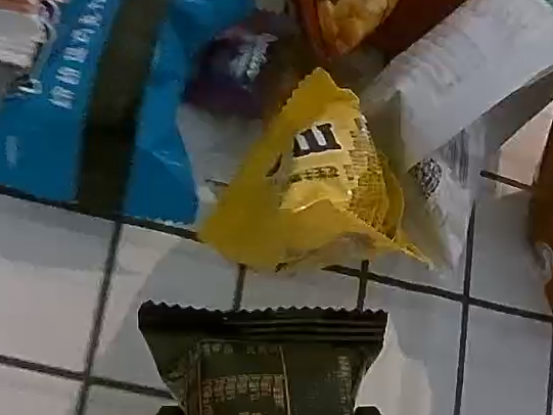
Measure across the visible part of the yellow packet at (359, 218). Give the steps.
Real size ≈ 5.7 cm
Edge pixels: (249, 148), (427, 261)
Apparent size = √((427 − 249)² + (261 − 148)²) = 211 px
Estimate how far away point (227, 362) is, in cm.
13.7
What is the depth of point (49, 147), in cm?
18.7
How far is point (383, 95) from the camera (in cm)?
20.1
